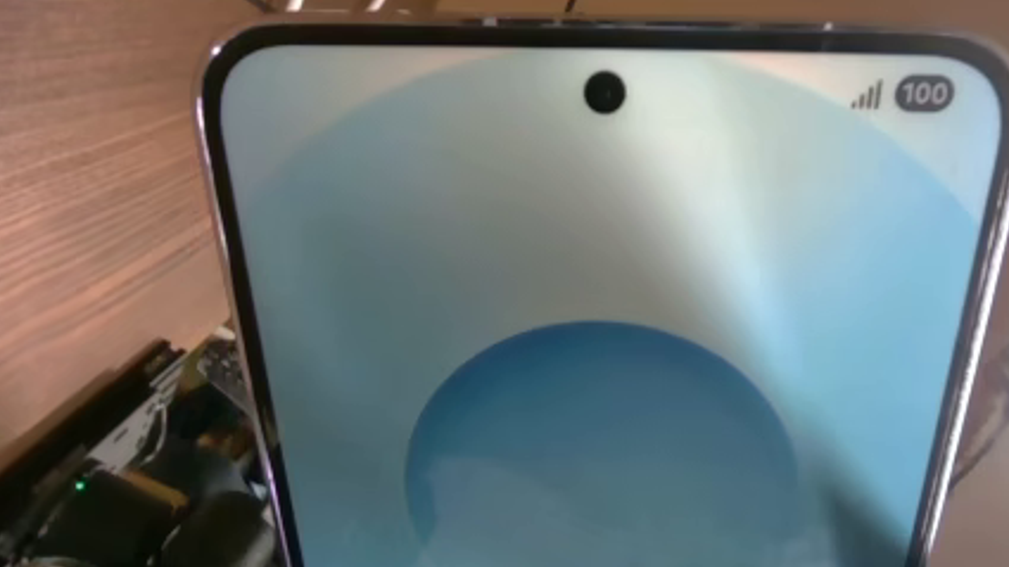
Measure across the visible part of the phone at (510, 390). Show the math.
Physical size ≈ 7.0 cm
Opposite edges: (250, 390), (965, 390)
Size in the image = 965 - 250 = 715 px
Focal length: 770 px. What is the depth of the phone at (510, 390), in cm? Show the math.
Distance from the camera = focal length × physical size / size in the image = 770 × 7.0 / 715 = 7.5 cm
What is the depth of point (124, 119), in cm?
37.4
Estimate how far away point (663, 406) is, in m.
0.076
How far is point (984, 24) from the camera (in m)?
0.787
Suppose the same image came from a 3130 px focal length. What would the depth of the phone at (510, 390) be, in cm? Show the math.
Distance from the camera = focal length × physical size / size in the image = 3130 × 7.0 / 715 = 30.6 cm
